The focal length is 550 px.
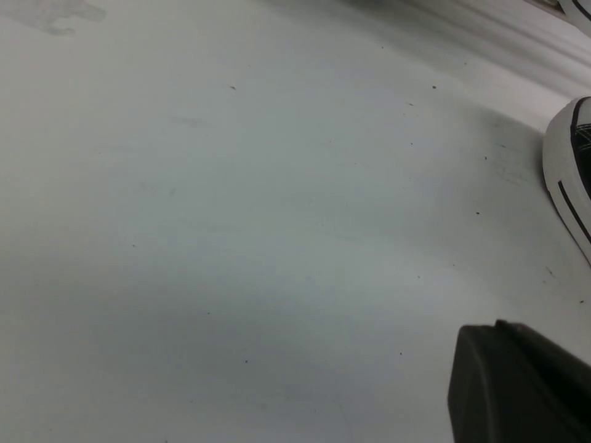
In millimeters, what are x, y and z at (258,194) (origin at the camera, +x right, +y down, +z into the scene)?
(-19, -14, 284)

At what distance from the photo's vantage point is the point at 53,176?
241 millimetres

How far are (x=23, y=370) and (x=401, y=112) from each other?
0.300 meters

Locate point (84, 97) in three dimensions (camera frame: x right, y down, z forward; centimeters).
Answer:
(-10.7, -6.3, 28.1)

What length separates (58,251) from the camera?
0.217 m

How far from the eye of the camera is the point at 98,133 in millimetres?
268

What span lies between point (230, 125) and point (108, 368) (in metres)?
0.161

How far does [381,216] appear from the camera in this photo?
31.2cm

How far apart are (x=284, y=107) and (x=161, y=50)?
81 mm

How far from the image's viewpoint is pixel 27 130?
0.827 feet

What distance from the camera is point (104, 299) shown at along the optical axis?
0.211 meters

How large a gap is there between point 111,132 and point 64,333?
4.46 inches

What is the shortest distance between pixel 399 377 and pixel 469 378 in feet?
0.468

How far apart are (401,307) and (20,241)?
0.171m

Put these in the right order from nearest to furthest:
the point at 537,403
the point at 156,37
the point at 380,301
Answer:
1. the point at 537,403
2. the point at 380,301
3. the point at 156,37

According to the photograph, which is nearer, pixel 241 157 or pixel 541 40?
pixel 241 157

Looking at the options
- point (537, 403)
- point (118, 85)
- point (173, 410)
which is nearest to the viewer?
point (537, 403)

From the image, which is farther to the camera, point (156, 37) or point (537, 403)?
point (156, 37)

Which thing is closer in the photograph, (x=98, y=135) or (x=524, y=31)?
(x=98, y=135)

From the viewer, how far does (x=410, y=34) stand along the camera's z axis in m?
0.498

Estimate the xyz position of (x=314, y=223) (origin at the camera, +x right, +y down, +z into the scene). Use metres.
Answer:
(0.010, 0.001, 0.286)

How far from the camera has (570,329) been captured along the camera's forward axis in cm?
31.0

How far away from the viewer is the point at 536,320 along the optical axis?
303 mm
